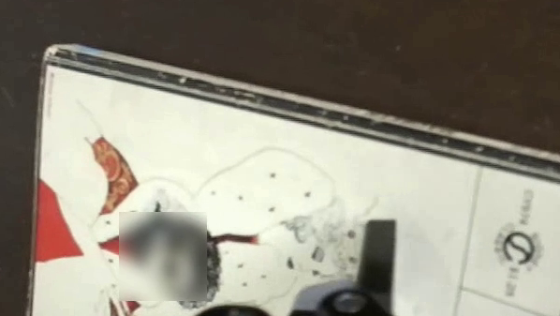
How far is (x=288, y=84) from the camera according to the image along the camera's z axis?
196 millimetres

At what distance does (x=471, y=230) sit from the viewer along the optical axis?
15.8cm

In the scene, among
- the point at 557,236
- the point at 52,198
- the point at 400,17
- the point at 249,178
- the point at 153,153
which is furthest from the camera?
the point at 52,198

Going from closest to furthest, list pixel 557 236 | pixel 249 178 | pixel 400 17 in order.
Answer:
pixel 557 236 → pixel 400 17 → pixel 249 178

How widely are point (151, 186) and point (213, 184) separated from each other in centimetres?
2.5

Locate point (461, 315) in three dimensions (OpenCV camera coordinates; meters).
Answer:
(0.044, 0.038, 0.161)

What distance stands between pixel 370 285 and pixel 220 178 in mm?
77

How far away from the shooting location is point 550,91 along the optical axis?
15.2 cm

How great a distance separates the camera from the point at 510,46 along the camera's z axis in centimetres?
15.7

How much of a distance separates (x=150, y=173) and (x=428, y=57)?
97 millimetres

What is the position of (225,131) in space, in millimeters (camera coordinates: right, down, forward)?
(-15, -7, 203)

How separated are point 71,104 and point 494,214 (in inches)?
5.73

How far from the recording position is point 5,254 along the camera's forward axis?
10.98 inches

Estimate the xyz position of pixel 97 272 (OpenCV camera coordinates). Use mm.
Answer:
(-59, 38, 240)

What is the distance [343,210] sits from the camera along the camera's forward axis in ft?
0.589

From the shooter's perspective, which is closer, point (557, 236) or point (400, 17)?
point (557, 236)

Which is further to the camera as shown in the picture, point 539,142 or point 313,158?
point 313,158

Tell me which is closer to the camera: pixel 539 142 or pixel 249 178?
pixel 539 142

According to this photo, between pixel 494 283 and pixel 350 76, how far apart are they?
2.61 inches

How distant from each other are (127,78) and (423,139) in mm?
103

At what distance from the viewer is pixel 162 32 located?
0.222m

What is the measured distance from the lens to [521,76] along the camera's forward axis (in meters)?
0.156

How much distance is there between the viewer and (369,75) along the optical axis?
18.0cm
